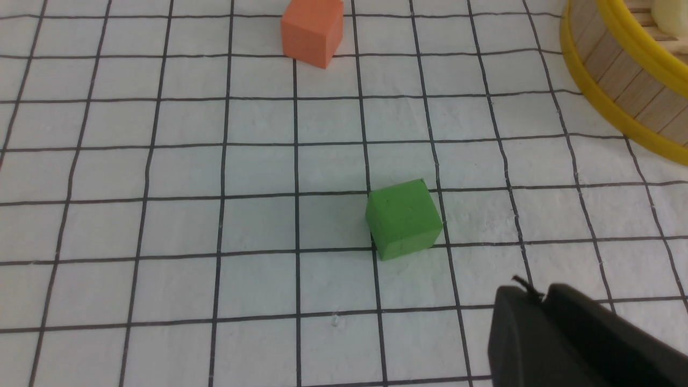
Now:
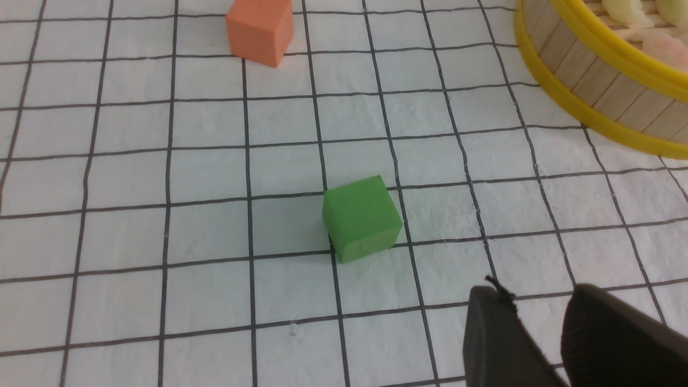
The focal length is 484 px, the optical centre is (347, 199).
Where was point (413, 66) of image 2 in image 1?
[458, 71]
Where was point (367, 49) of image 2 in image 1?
[413, 53]
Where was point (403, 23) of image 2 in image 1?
[450, 27]
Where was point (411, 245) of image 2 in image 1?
[450, 246]
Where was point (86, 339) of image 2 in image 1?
[146, 319]
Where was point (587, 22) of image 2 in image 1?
[635, 35]
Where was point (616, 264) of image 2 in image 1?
[652, 275]
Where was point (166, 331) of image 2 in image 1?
[219, 315]
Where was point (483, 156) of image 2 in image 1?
[524, 162]
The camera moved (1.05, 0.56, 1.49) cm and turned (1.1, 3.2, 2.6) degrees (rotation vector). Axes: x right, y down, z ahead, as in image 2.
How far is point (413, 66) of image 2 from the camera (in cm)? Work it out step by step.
In image 1: (458, 71)
Lens distortion: small
Without the rotation = (458, 71) rotated by (-1.1, -3.2, -2.6) degrees = (424, 78)
Shift in y = 78 - 66 = 12 px
Pixels from centre = 78 - 199 = -121 px
Depth = (focal length · move down - pixels from centre · move ahead) / shift = (484 · 0.56 - (-121) · 1.49) / 12 = (271.04 - (-180.29)) / 12 = 451.33 / 12 = 37.6 cm
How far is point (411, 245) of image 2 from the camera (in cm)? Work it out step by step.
In image 1: (450, 246)
Lens distortion: small
Without the rotation = (450, 246) rotated by (-1.1, -3.2, -2.6) degrees = (424, 251)
Shift in x = 424 - 411 = 13 px
Pixels from centre = 424 - 347 = 77 px
Depth = (focal length · move right - pixels from centre · move ahead) / shift = (484 · 1.05 - 77 · 1.49) / 13 = (508.2 - 114.73) / 13 = 393.47 / 13 = 30.3 cm
